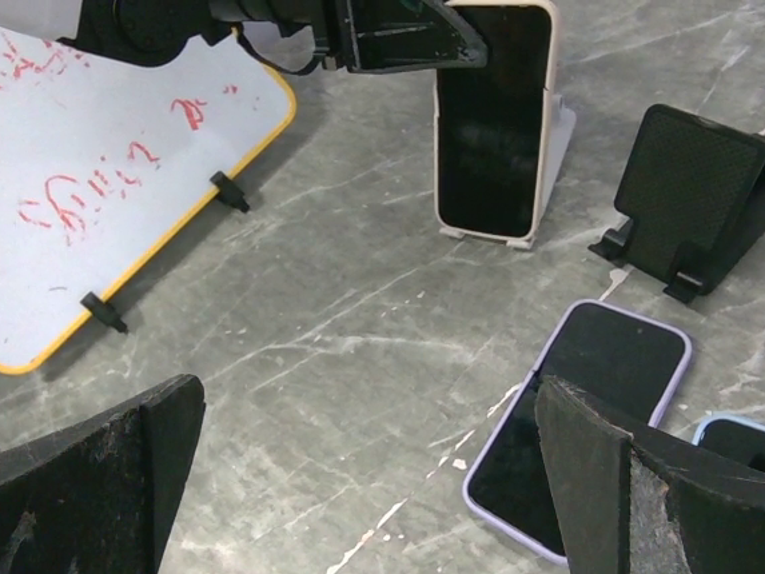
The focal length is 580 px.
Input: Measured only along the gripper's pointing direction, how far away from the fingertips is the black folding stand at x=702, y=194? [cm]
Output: Estimated 17.5 cm.
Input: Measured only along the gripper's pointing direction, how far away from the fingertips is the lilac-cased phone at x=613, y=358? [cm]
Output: Estimated 12.0 cm.
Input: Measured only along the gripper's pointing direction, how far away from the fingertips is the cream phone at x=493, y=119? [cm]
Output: Estimated 25.5 cm.
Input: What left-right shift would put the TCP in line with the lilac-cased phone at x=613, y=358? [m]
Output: It's 0.136 m to the right.
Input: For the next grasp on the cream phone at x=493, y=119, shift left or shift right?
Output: Hmm, right.
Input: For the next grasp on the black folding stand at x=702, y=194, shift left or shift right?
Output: From what I can see, right.
